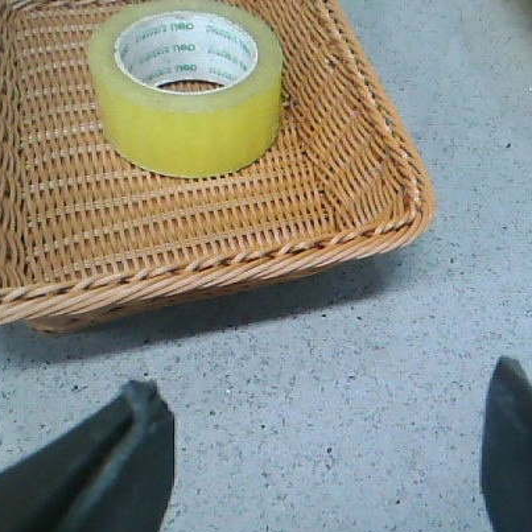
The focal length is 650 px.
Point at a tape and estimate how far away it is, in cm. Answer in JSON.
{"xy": [153, 45], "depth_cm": 40.2}
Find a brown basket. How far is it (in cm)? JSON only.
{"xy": [48, 231], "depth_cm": 35.6}
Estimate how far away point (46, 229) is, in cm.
35.7
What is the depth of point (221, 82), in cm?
43.0
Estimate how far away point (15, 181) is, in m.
0.371
